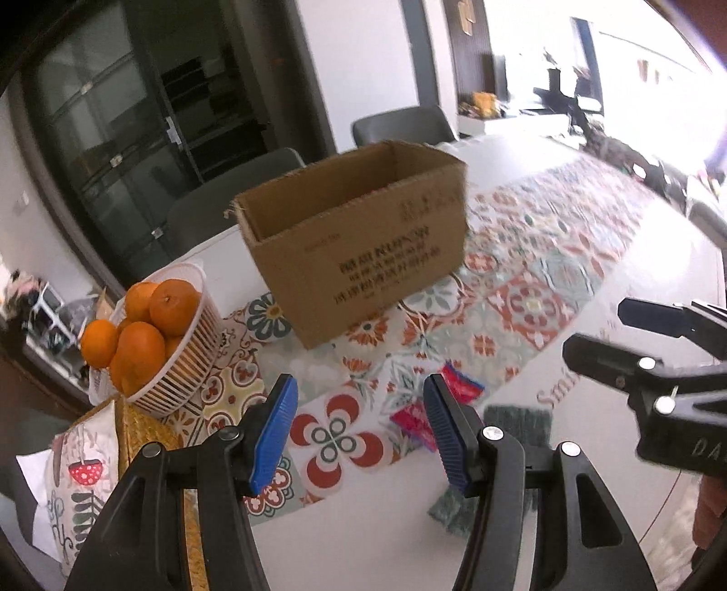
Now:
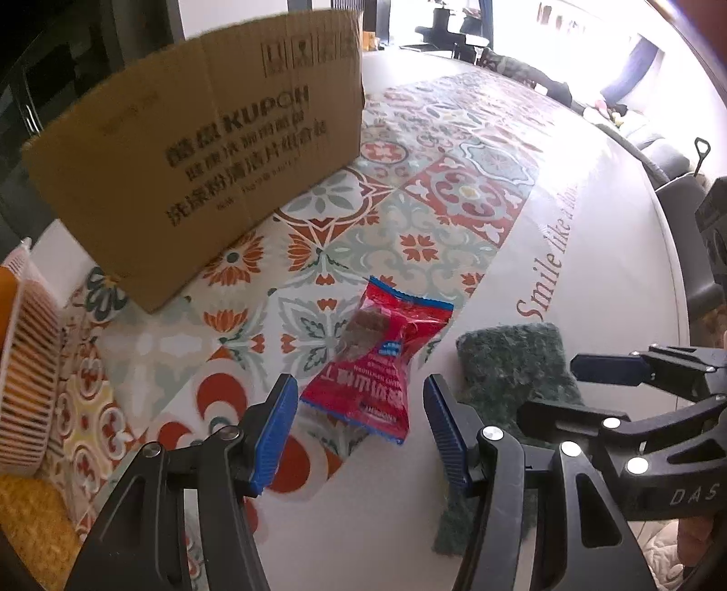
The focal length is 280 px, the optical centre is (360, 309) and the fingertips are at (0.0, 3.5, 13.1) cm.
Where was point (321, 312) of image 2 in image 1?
[414, 374]
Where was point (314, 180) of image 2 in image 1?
[428, 282]
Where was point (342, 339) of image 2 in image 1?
[421, 393]
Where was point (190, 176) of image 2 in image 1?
[351, 279]
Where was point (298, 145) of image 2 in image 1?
[419, 263]
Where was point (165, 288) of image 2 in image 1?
[321, 337]
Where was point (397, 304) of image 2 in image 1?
[456, 380]
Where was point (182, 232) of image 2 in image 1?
[340, 308]
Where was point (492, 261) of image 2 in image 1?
[530, 361]
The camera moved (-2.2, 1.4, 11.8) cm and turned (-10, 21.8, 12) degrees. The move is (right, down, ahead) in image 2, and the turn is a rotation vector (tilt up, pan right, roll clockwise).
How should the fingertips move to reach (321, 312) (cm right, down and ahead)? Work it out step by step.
In image 1: (414, 374)
Lens distortion: too large to triangulate
Estimated depth ≈ 16.7 cm
Right of the camera = (x − centre x) × depth ÷ focal length = (321 − 360) × 16.7 ÷ 280 = -2.3 cm
Down from the camera = (y − centre y) × depth ÷ focal length = (312 − 309) × 16.7 ÷ 280 = 0.2 cm
From the fingertips = (right, down, depth) − fingertips = (-2.3, 0.2, 16.7) − (0.0, 3.5, 13.1) = (-2.3, -3.3, 3.6) cm
Would the fingertips close on that exact spot? no
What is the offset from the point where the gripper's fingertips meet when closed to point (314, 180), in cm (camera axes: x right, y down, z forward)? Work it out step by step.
In image 1: (428, 282)
Lens distortion: too large to triangulate
Estimated depth ≈ 21.6 cm
Right of the camera ≈ -3.9 cm
Down from the camera ≈ -10.8 cm
From the fingertips = (right, down, depth) − fingertips = (-3.9, -10.8, 21.6) − (0.0, 3.5, 13.1) = (-3.9, -14.3, 8.5) cm
Would the fingertips close on that exact spot? no
